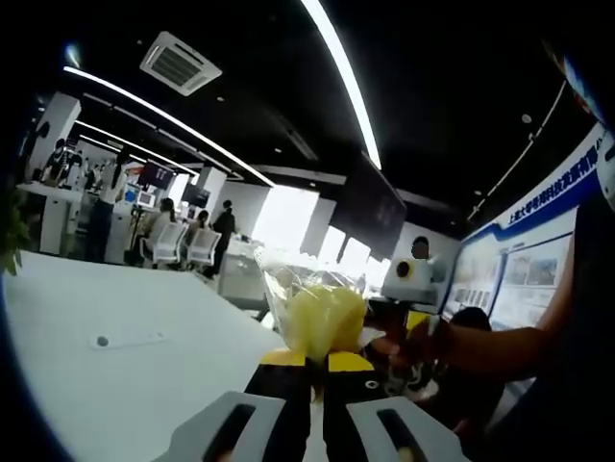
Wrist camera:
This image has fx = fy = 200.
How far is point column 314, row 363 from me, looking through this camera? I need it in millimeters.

Around 103 millimeters.

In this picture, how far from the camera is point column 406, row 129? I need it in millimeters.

Around 1950 millimeters.

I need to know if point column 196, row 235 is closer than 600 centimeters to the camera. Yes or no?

Yes.

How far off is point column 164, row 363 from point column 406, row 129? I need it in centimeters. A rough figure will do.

Around 275 centimeters.

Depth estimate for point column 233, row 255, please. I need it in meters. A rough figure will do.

Around 1.39 meters.

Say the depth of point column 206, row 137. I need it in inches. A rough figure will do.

Around 120 inches.

